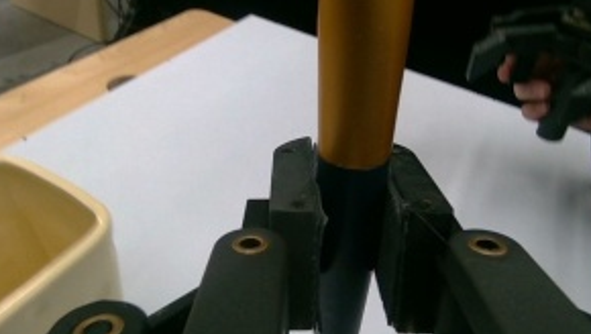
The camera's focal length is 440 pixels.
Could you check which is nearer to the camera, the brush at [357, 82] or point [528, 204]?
The brush at [357, 82].

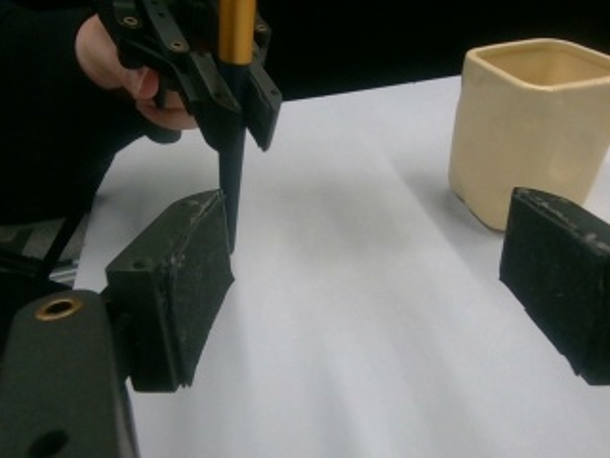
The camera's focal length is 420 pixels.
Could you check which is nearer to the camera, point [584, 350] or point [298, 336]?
Point [584, 350].

